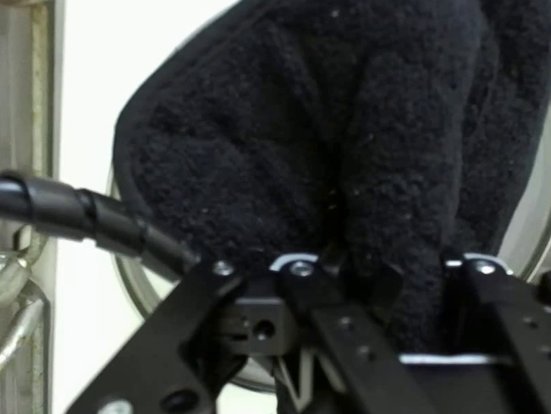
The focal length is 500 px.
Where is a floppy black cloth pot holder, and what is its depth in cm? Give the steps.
Pixel: (328, 121)
Edges: (209, 24), (528, 180)
Apparent size = sqrt((528 - 209)^2 + (180 - 24)^2) = 355 px
Real size: about 10.5 cm
Distance from the camera = focal length * real size / apparent size = 500 * 10.5 / 355 = 14.8 cm
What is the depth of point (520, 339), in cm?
10.1
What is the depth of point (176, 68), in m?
0.137
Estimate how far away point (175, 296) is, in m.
0.118
